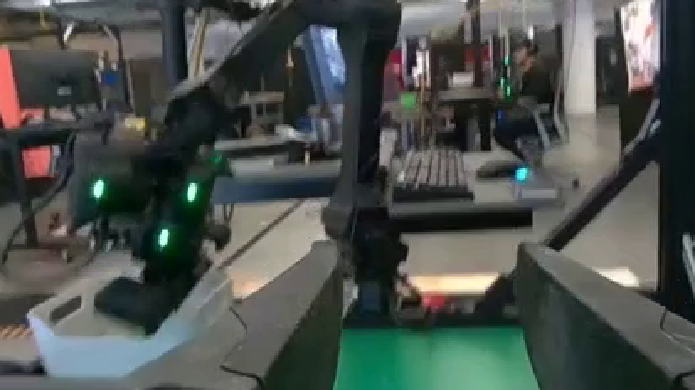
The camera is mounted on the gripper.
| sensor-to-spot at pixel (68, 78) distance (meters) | 4.1 |
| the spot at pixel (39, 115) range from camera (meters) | 4.1 |
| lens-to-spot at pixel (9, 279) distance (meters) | 3.7 |
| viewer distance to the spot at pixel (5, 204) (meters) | 5.7 |
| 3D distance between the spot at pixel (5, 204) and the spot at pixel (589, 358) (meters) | 6.7 |
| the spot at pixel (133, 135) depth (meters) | 0.5 |
